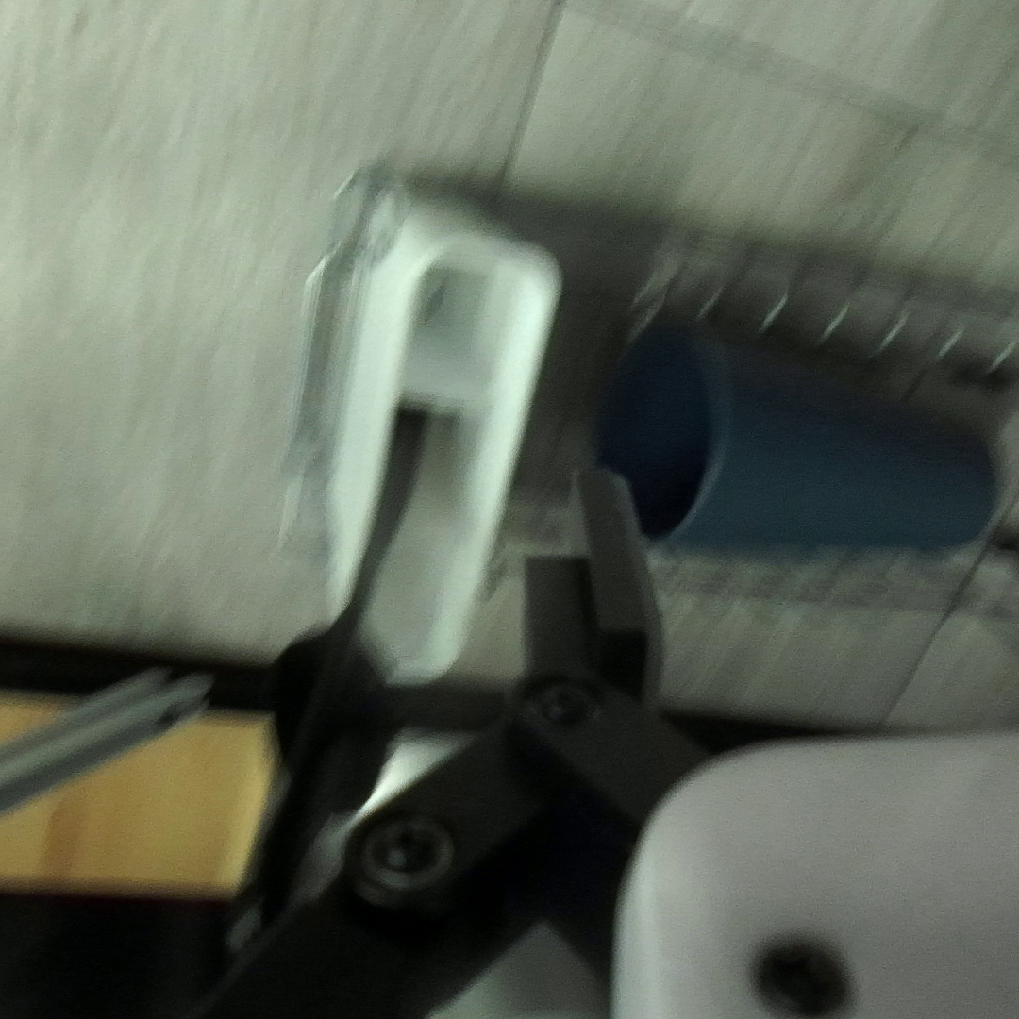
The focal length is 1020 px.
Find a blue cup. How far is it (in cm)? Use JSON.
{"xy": [776, 461], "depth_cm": 35.8}
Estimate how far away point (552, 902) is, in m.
0.111
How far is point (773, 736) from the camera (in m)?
0.551
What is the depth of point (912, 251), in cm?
43.4
